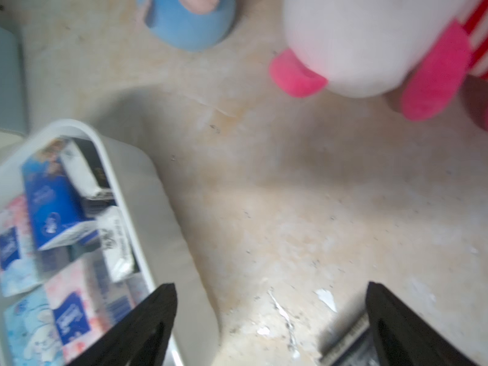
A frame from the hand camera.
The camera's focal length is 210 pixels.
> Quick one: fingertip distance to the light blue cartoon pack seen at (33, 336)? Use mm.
207
